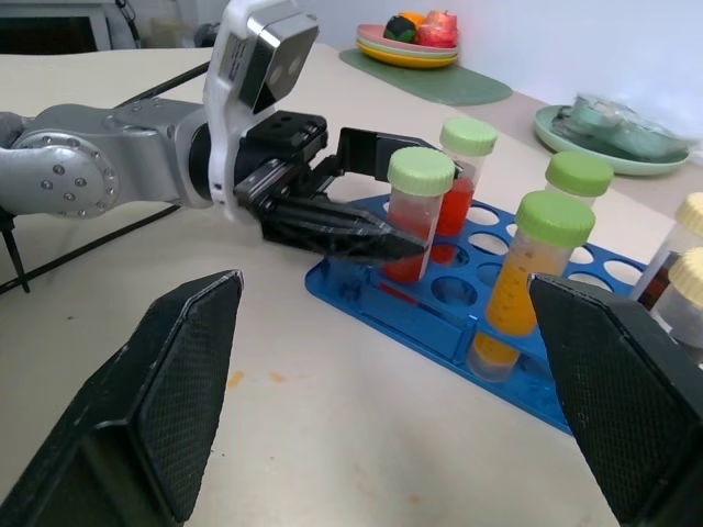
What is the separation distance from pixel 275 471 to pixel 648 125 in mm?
570

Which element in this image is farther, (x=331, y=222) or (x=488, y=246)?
(x=488, y=246)

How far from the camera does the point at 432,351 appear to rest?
0.259m

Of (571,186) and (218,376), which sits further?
(571,186)

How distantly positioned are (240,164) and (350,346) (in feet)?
0.409

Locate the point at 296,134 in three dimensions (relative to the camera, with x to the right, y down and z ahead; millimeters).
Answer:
(-29, -71, 239)

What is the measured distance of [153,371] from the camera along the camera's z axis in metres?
0.060

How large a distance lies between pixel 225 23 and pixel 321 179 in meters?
0.117

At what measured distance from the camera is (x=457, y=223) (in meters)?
0.287

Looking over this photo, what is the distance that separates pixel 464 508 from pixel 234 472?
0.351ft

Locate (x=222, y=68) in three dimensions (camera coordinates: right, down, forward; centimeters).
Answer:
(-5.6, -8.8, 19.3)

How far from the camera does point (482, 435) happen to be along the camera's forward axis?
8.93 inches

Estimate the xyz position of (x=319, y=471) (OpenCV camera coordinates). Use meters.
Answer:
(-0.014, 0.099, 0.204)

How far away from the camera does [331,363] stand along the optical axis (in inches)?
9.97

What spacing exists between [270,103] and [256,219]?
0.202 ft

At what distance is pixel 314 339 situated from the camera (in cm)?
26.6

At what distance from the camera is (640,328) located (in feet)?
0.228

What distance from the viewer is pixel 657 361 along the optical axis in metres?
0.063

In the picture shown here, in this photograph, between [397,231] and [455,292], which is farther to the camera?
[455,292]

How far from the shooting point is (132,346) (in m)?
0.064

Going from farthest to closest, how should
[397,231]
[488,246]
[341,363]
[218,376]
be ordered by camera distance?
[488,246], [341,363], [397,231], [218,376]

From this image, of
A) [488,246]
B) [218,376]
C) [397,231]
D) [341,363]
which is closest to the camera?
[218,376]

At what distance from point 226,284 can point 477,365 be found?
0.193 meters
